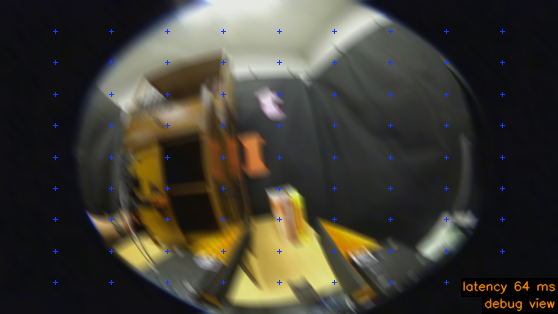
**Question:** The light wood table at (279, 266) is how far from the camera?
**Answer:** Its depth is about 40.0 cm.

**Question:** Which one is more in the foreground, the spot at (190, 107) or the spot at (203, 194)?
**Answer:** I'd say the spot at (190, 107).

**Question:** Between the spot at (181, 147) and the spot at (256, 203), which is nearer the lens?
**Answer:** It looks like the spot at (181, 147) is nearer.

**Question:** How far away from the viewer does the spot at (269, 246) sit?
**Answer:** The spot at (269, 246) sits about 57.9 cm away.

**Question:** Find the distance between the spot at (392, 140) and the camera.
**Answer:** That's 57.0 cm.

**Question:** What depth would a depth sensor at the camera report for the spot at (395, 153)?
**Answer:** Maybe 55.7 cm.

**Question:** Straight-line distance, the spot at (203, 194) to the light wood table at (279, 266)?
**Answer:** Estimated: 72.0 cm.

